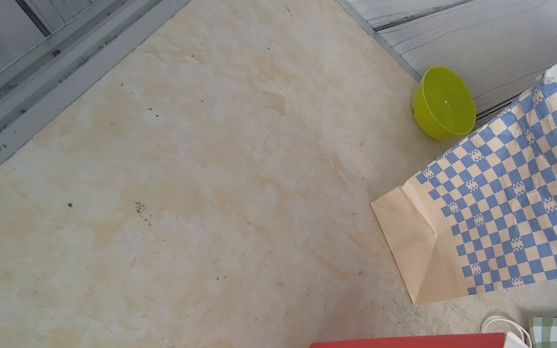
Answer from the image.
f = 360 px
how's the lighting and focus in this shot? the lighting is soft and fairly even, and the picture is reasonably clear.
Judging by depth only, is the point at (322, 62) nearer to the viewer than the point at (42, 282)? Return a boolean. False
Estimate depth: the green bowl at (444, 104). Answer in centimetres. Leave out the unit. 57.5
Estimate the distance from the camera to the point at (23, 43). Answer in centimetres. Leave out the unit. 41.0
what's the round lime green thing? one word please bowl
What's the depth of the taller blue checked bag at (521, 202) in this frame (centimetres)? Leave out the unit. 29.7
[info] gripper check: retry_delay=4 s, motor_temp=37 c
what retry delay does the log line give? the retry delay is 4 s.
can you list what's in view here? there's a green bowl, a blue and tan checked paper bag, part of something red, a bit of white cord, a bit of green checked material and a grey frame on a beige marbled surface.
